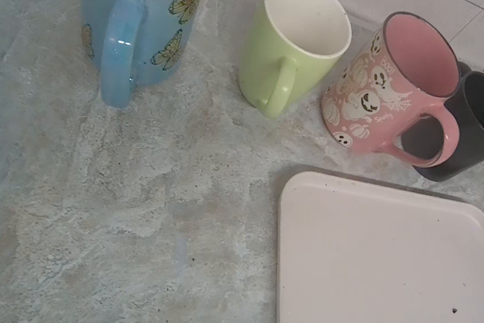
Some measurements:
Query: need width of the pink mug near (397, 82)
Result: ~11.5 cm.
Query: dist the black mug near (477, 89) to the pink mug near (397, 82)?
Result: ~14.8 cm.
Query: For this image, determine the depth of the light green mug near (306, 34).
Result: ~36.6 cm.
